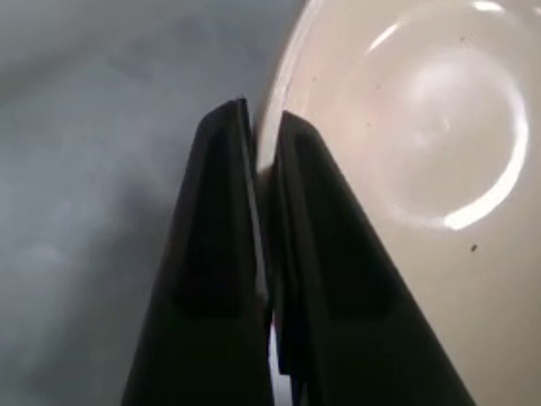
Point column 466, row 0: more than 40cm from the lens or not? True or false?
false
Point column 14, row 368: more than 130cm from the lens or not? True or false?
false
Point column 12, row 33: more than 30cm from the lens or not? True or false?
true
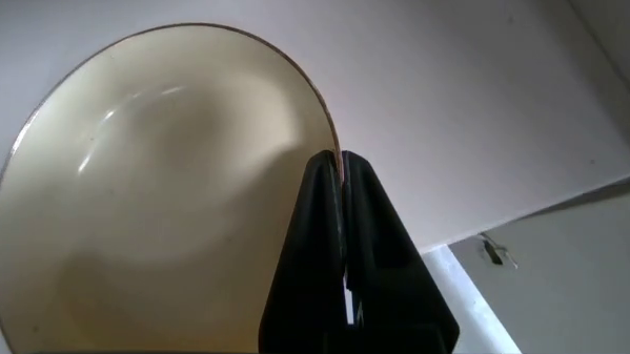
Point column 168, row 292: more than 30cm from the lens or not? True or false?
false
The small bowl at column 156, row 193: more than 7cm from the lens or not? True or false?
true
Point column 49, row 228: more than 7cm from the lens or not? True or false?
true
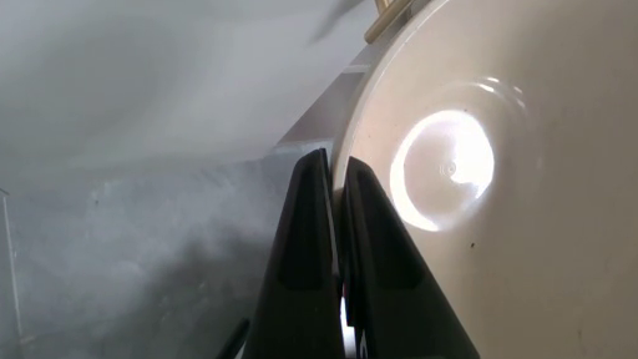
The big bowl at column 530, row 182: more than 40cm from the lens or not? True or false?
false
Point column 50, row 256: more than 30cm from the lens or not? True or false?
true
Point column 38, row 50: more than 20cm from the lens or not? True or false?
true
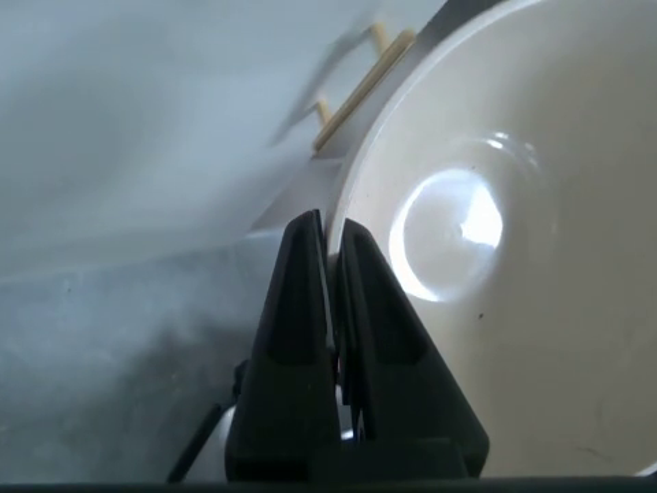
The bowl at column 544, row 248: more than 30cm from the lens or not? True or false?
false
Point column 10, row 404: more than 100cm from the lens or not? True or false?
false
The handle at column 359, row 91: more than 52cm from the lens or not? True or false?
false
